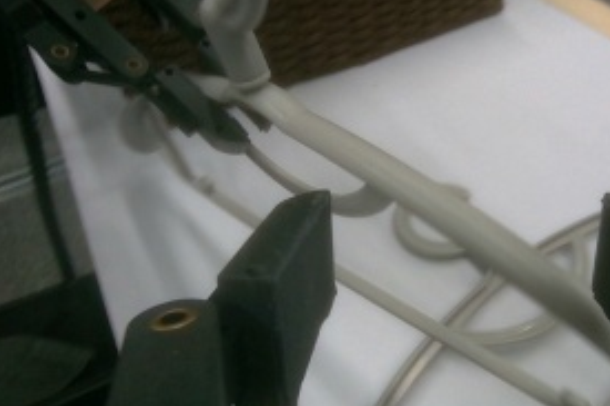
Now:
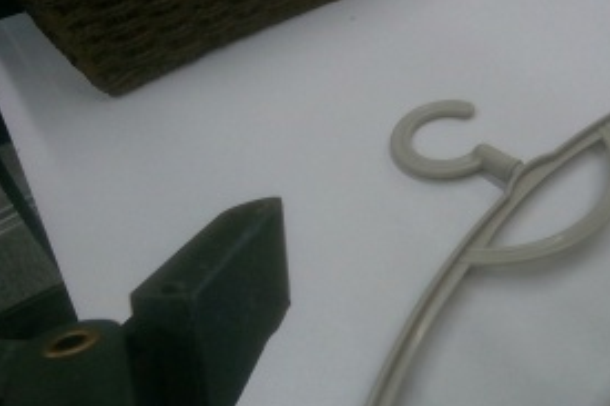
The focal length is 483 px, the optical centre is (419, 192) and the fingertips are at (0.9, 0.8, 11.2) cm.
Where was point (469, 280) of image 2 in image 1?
[442, 355]
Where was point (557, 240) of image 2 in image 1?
[519, 332]
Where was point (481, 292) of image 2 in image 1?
[450, 366]
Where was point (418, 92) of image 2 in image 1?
[422, 171]
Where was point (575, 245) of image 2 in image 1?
[531, 338]
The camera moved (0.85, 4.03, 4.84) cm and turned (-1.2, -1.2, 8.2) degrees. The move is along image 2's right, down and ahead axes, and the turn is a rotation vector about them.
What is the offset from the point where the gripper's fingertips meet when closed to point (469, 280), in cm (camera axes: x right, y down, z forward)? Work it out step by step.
Same point in image 1: (442, 355)
Lens distortion: small
Without the rotation = (442, 355) rotated by (1.2, 1.2, -8.2) degrees = (474, 338)
Parallax in y = 338 - 280 = 58 px
Pixels from centre = 338 - 192 = 146 px
Depth = (focal length * move down - pixels from centre * move ahead) / parallax = (483 * 4.03 - 146 * 4.84) / 58 = (1946.49 - 706.64) / 58 = 1239.85 / 58 = 21.4 cm
Right of the camera = (x - centre x) * depth / focal length = (469 - 419) * 21.4 / 483 = 2.2 cm
Down from the camera = (y - centre y) * depth / focal length = (280 - 192) * 21.4 / 483 = 3.9 cm
Offset = (right, down, depth) - fingertips = (2.2, 3.9, 21.4) - (0.9, 0.8, 11.2) = (1.3, 3.1, 10.2) cm
If I closed now, would that point be between the fingertips? no
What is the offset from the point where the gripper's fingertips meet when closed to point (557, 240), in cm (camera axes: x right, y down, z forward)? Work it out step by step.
Same point in image 1: (519, 332)
Lens distortion: small
Without the rotation = (519, 332) rotated by (1.2, 1.2, -8.2) degrees = (547, 305)
Parallax in y = 305 - 240 = 65 px
Pixels from centre = 305 - 192 = 113 px
Depth = (focal length * move down - pixels from centre * move ahead) / parallax = (483 * 4.03 - 113 * 4.84) / 65 = (1946.49 - 546.92) / 65 = 1399.57 / 65 = 21.5 cm
Right of the camera = (x - centre x) * depth / focal length = (557 - 419) * 21.5 / 483 = 6.1 cm
Down from the camera = (y - centre y) * depth / focal length = (240 - 192) * 21.5 / 483 = 2.1 cm
Offset = (right, down, depth) - fingertips = (6.1, 2.1, 21.5) - (0.9, 0.8, 11.2) = (5.2, 1.3, 10.3) cm
If I closed now, would that point be between the fingertips? no
